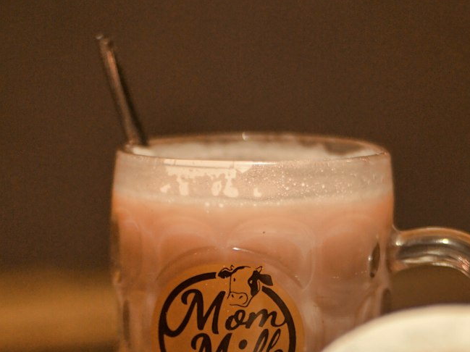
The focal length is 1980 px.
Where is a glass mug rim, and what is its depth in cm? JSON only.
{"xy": [257, 137], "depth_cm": 63.7}
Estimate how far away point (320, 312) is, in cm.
57.8
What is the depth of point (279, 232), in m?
0.569
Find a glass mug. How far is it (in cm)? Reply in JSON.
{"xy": [252, 280], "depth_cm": 56.9}
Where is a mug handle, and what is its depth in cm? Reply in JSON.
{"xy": [454, 259], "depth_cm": 61.2}
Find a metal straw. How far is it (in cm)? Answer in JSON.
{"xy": [121, 93], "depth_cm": 63.2}
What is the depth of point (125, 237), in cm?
58.9
